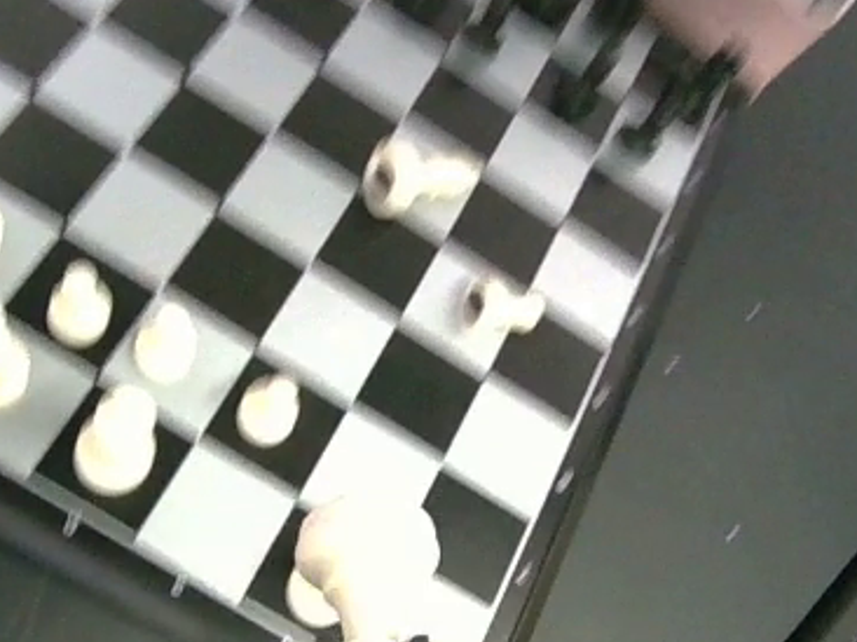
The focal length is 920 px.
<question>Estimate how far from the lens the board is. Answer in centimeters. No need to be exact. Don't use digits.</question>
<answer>Twenty-eight centimetres.</answer>
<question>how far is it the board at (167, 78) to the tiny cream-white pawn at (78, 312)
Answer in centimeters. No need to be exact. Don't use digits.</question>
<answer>Eight centimetres.</answer>
